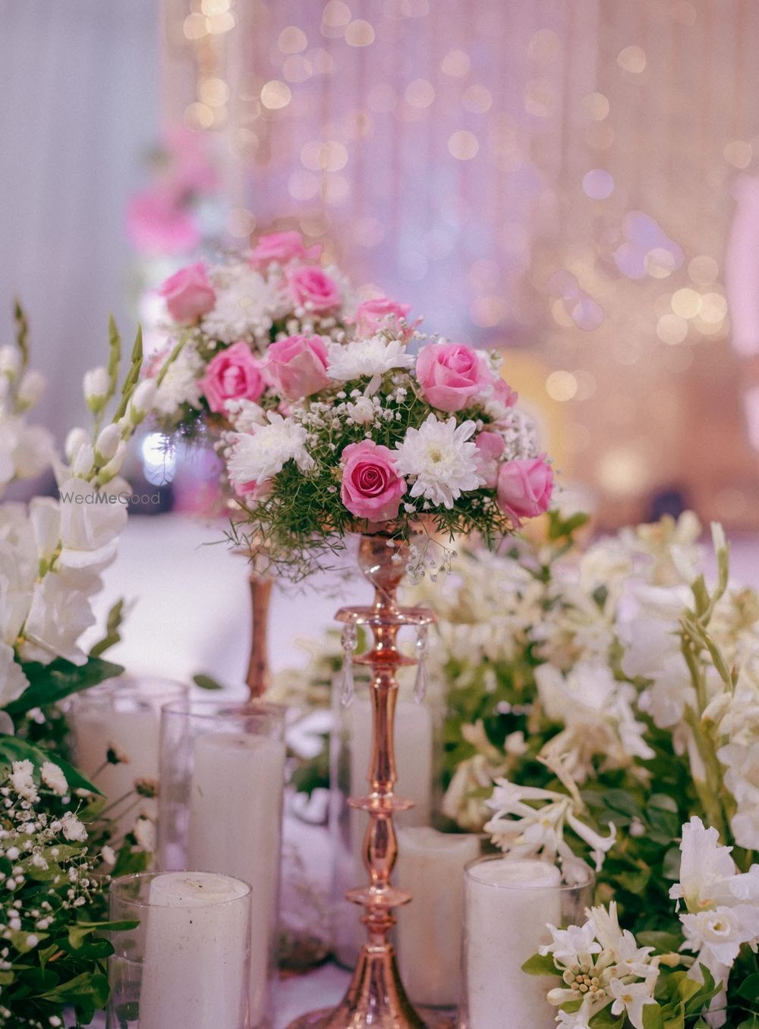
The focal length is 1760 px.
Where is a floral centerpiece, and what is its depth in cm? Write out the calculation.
Position in the image: (384, 447)
Endpoints: (230, 459), (533, 434)
Size in pixels = sqrt((533 - 230)^2 + (459 - 434)^2) = 304 px
Real size ≈ 23.2 cm
Distance = focal length * real size / size in pixels = 1760 * 23.2 / 304 = 134.3 cm
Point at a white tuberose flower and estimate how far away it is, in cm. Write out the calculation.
Position in the image: (542, 823)
Endpoints: (488, 807), (613, 844)
Size in pixels = sqrt((613 - 488)^2 + (844 - 807)^2) = 130 px
Real size ≈ 10.3 cm
Distance = focal length * real size / size in pixels = 1760 * 10.3 / 130 = 139.4 cm
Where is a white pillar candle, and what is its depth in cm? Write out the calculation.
Position in the image: (432, 910)
Endpoints: (429, 1005), (433, 830)
Size in pixels = sqrt((433 - 429)^2 + (1005 - 830)^2) = 175 px
Real size ≈ 14.9 cm
Distance = focal length * real size / size in pixels = 1760 * 14.9 / 175 = 149.9 cm
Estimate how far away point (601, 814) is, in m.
1.426
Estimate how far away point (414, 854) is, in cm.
150.1
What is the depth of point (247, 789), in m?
1.417
